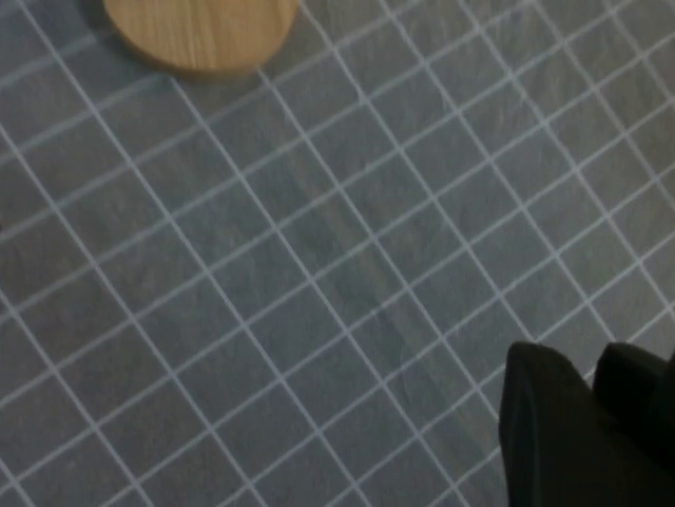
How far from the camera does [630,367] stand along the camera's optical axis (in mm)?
107

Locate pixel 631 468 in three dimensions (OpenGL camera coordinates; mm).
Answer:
(38, -27, -84)

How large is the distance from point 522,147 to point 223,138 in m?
0.219

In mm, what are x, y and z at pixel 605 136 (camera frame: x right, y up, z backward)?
(201, 93, -488)

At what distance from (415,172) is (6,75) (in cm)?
28.6

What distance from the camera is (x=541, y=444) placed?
3.29 inches

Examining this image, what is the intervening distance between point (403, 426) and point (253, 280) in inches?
5.56

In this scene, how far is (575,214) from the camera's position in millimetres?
476

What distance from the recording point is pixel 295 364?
429 millimetres

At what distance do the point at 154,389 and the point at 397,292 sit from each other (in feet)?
0.568

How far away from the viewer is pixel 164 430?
409 mm

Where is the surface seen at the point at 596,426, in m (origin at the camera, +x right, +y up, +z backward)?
(0.036, -0.023, -0.091)

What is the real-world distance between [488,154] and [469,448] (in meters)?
0.210

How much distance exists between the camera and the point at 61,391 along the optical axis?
403mm

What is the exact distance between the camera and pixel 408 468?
16.95 inches

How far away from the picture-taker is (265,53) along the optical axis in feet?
1.462

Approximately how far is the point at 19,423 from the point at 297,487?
0.177m

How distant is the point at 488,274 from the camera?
0.460 m
